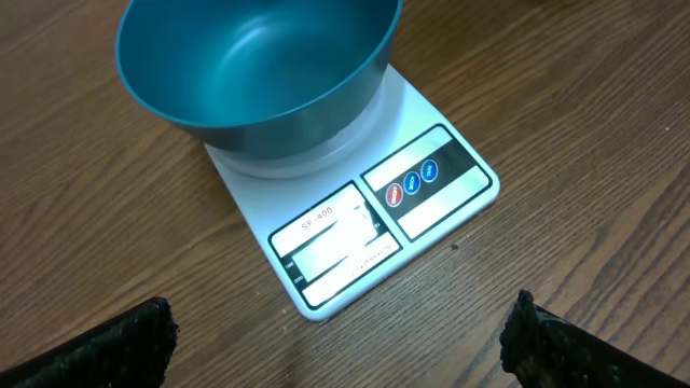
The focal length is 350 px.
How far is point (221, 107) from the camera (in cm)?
25.2
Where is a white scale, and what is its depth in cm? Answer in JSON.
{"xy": [348, 205], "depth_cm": 22.9}
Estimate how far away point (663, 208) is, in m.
0.219
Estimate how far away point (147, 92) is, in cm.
19.7
